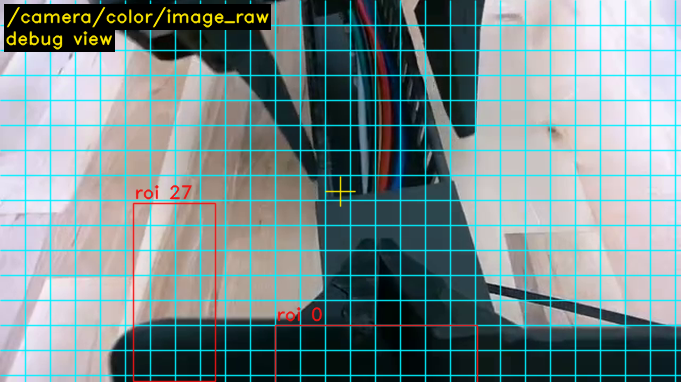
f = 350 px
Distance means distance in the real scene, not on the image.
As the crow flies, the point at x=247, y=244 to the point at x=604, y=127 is eighteen centimetres.
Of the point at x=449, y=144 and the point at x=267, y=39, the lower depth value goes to the point at x=449, y=144.
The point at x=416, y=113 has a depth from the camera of thirteen centimetres.
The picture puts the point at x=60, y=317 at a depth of fourteen centimetres.
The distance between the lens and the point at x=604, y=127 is sixteen centimetres.
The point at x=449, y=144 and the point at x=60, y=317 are eighteen centimetres apart.
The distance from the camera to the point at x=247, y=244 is fifteen centimetres.
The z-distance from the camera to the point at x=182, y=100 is eighteen centimetres.
